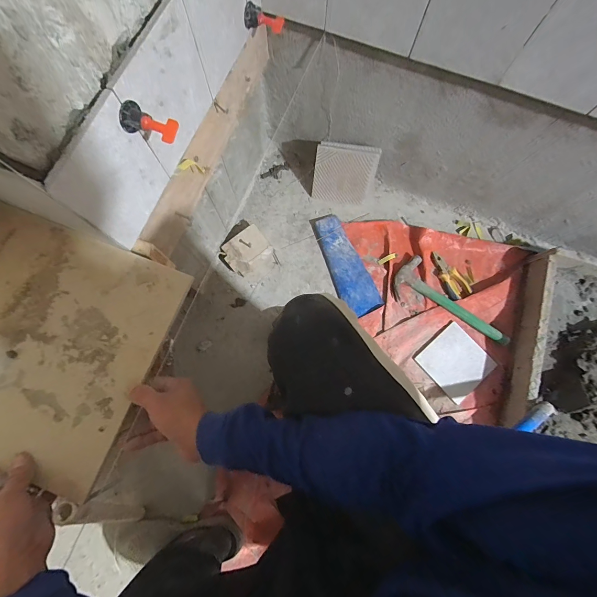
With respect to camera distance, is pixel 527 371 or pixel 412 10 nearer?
pixel 412 10

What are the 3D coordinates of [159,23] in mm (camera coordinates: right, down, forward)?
(-154, -304, 336)

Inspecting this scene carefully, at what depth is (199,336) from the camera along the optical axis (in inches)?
31.20

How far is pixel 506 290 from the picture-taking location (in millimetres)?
773

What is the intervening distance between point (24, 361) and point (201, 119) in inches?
16.44

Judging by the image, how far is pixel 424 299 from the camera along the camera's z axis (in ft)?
2.61

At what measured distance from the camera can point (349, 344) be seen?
0.31 meters

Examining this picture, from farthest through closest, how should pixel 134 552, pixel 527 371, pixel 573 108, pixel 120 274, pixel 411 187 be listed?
1. pixel 411 187
2. pixel 527 371
3. pixel 134 552
4. pixel 573 108
5. pixel 120 274

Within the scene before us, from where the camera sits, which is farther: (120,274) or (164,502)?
(164,502)

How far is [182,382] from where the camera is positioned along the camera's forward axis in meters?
0.39

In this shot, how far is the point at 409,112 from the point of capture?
629mm

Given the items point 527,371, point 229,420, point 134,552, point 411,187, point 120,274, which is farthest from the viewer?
point 411,187

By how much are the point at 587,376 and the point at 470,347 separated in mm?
255

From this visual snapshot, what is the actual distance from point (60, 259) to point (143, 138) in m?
0.20

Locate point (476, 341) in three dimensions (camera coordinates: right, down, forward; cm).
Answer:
(45.7, 11.0, 78.1)

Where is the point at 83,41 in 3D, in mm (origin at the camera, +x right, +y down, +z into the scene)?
(-202, -242, 286)

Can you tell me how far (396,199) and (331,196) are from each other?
0.19m

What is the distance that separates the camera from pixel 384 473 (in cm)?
29.2

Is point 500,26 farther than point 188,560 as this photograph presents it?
No

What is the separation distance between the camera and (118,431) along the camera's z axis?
0.38 metres

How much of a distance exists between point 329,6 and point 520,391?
862 millimetres

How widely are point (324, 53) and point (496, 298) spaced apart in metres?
0.69

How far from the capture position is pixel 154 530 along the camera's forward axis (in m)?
0.65
